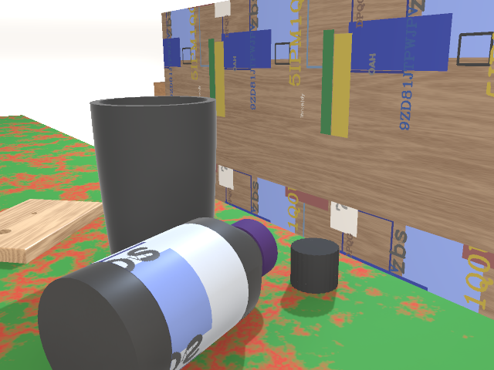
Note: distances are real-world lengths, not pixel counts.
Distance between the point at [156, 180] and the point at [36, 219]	0.14 m
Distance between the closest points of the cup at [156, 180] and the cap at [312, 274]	0.05 m
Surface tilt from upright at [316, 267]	0 deg
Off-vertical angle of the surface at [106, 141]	2 deg
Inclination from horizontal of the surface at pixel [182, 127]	89 deg
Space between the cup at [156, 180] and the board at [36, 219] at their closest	0.05 m
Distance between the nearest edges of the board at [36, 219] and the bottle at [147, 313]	0.11 m
